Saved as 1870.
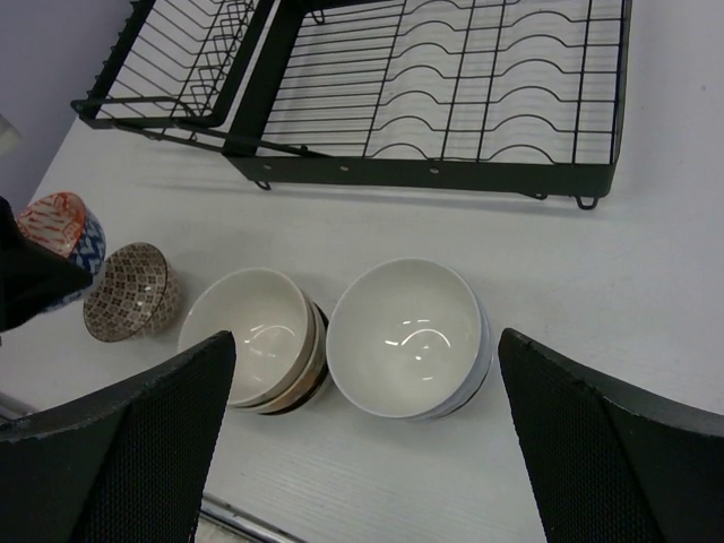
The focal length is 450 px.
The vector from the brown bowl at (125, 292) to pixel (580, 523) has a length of 0.548 metres.
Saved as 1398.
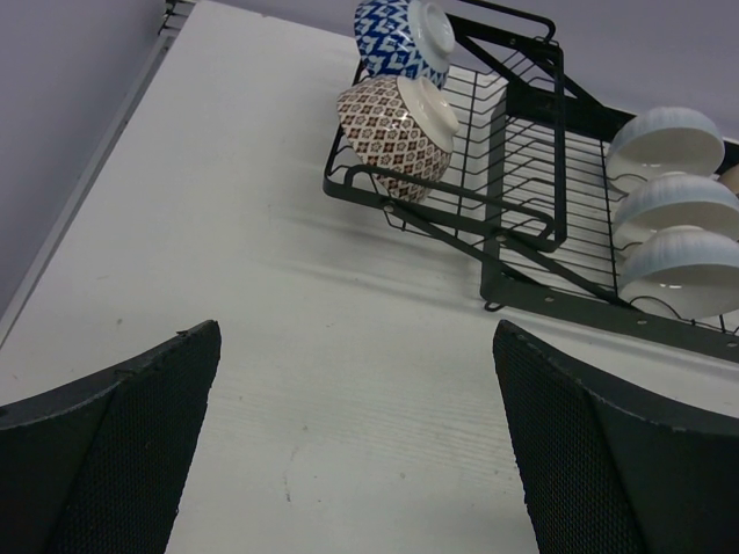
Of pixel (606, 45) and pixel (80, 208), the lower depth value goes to pixel (80, 208).
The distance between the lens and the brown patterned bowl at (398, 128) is 0.346 metres.
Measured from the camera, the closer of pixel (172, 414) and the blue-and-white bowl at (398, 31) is pixel (172, 414).
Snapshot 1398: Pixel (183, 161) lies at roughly 0.500 metres from the camera.
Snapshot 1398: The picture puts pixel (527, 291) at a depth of 0.426 metres.
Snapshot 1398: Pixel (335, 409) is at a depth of 0.404 metres.
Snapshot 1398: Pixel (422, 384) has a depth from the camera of 0.427 metres.
